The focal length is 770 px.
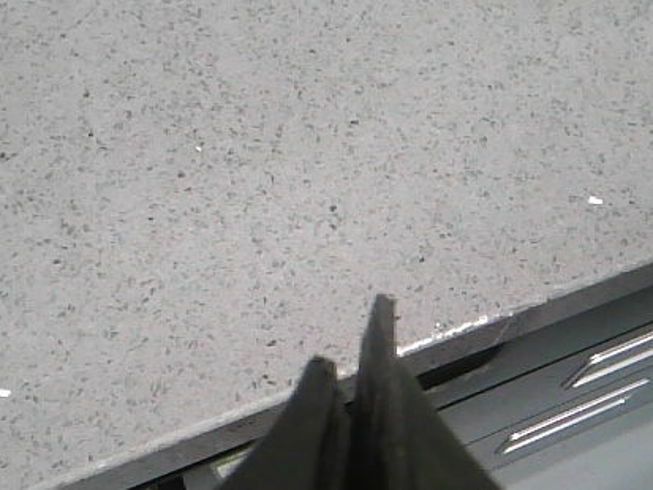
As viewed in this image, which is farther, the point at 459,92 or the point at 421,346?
the point at 459,92

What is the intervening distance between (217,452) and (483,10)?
0.22 metres

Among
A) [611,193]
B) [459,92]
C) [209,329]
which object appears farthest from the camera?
[459,92]

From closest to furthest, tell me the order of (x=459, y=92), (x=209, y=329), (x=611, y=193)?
(x=209, y=329) → (x=611, y=193) → (x=459, y=92)

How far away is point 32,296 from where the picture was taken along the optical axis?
11.06 inches

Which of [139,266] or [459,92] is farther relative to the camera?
[459,92]

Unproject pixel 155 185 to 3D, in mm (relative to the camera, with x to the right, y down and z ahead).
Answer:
(-66, -23, 303)

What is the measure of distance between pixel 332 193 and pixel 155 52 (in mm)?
100

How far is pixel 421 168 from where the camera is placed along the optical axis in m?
0.31

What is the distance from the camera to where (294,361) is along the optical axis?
0.27 meters

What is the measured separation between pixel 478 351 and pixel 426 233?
0.05m

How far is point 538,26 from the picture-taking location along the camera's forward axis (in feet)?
1.13

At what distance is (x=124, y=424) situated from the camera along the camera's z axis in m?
0.26

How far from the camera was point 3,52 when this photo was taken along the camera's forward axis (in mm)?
330

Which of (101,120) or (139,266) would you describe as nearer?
(139,266)

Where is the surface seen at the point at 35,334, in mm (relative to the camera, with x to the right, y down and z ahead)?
(-100, 31, 274)

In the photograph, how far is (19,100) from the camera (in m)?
0.32

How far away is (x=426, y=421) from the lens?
0.09 metres

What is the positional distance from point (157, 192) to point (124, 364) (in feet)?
0.23

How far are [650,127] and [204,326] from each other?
0.660 feet

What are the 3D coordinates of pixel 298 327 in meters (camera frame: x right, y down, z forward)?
(-0.010, 0.030, 0.278)

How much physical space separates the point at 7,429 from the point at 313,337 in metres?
0.10

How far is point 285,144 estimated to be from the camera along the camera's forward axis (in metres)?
0.31
